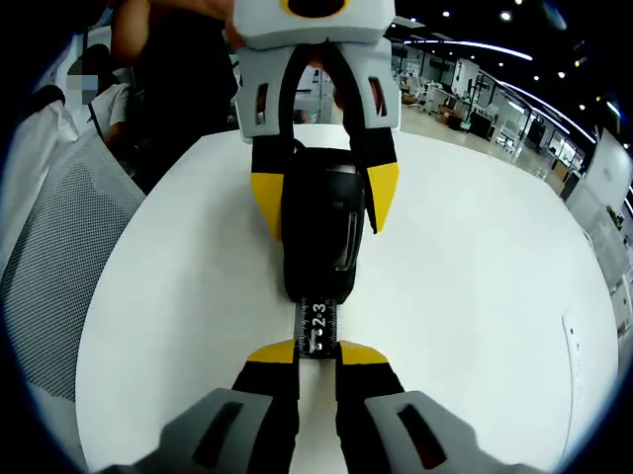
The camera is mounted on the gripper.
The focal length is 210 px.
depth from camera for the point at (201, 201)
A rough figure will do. roughly 21 cm
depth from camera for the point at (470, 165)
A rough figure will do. roughly 33 cm
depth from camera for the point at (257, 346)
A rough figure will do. roughly 12 cm
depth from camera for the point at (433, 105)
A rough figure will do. roughly 343 cm
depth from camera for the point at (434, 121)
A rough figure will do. roughly 324 cm
